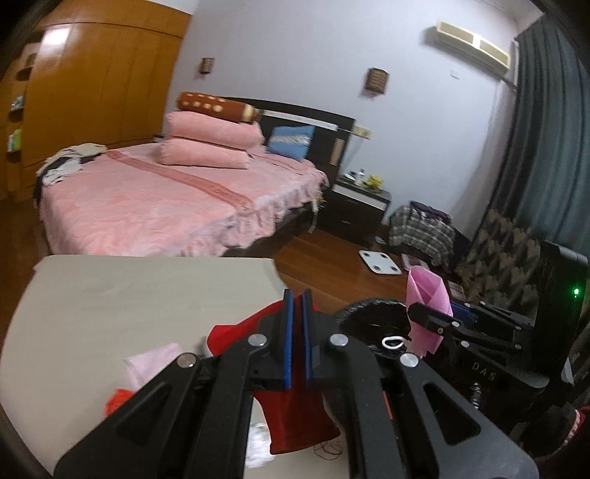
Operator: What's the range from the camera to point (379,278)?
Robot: 5.0 ft.
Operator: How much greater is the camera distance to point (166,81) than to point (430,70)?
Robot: Around 3.1 ft, I think.
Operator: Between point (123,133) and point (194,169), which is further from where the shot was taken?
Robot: The more distant is point (123,133).
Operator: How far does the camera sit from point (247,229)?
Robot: Point (247,229) sits about 3.3 ft away.
